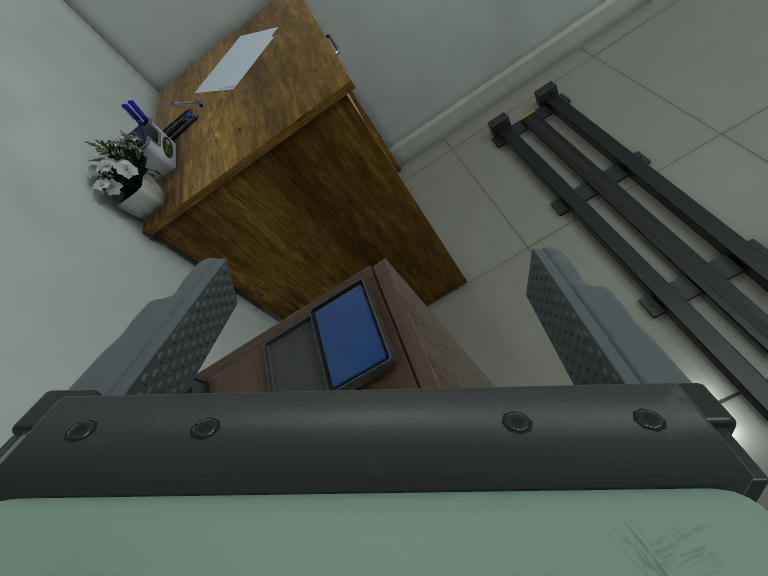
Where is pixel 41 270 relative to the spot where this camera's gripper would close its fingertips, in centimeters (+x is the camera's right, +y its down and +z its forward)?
(-51.2, -2.2, 49.0)

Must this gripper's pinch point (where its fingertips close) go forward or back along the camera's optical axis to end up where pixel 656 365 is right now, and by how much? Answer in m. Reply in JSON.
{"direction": "back", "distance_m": 0.066}

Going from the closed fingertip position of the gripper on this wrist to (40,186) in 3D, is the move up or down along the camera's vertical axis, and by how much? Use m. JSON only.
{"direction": "up", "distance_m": 0.168}

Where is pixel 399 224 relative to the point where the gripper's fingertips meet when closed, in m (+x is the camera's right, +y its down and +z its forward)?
(0.042, -0.158, 0.951)

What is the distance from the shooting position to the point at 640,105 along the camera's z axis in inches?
55.11

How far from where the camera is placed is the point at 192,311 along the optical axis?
0.132 m

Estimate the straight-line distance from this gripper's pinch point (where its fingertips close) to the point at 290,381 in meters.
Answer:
0.335

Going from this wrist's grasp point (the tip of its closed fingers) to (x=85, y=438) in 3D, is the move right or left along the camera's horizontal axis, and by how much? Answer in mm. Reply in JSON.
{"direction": "left", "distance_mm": 46}

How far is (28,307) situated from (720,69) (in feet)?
5.969

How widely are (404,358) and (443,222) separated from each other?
3.905ft

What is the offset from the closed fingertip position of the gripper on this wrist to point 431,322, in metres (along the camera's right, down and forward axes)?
(0.061, 0.047, 0.381)

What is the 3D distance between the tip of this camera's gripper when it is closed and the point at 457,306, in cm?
120.9

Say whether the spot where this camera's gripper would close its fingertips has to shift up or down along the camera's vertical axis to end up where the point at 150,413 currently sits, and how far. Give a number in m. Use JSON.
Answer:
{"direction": "down", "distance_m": 0.026}

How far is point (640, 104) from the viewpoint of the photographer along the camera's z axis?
1.402m

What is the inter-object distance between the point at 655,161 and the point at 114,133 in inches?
57.21

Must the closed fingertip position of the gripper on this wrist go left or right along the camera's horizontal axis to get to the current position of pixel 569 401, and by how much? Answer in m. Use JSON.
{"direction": "right", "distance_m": 0.033}

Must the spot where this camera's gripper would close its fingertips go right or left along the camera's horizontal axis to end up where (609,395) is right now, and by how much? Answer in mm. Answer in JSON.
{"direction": "right", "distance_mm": 40}

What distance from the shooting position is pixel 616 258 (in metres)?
1.162

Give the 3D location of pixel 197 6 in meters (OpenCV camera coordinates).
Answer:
(-0.534, -0.806, 1.245)

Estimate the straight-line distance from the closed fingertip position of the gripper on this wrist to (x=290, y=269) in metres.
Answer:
0.984
